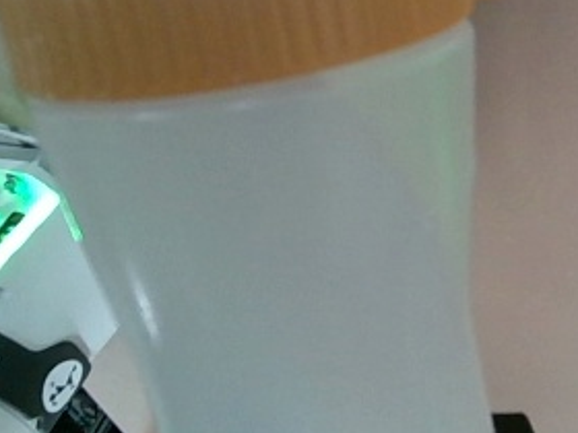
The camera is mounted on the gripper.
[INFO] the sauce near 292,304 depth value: 85 millimetres.
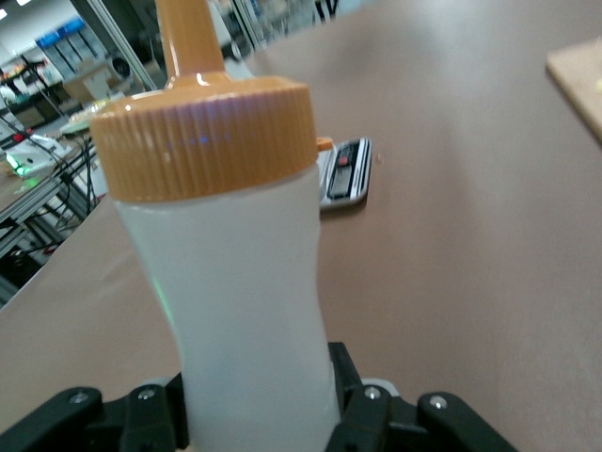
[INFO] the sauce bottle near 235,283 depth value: 85 millimetres.
